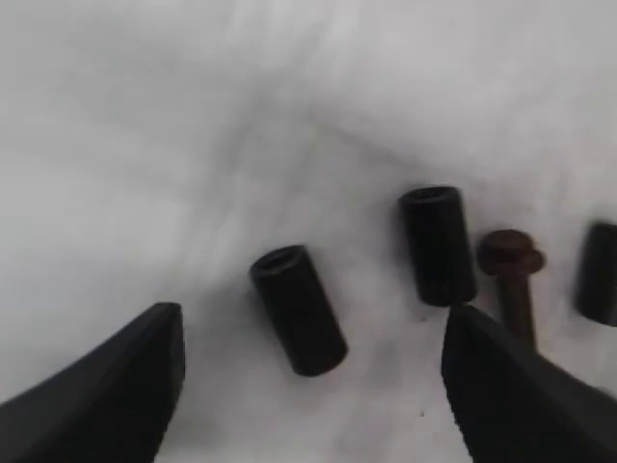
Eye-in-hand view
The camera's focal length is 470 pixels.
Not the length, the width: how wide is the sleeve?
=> ~1.8 cm.
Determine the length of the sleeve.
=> ~3.7 cm.
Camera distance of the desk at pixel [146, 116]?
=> ~12.7 cm.
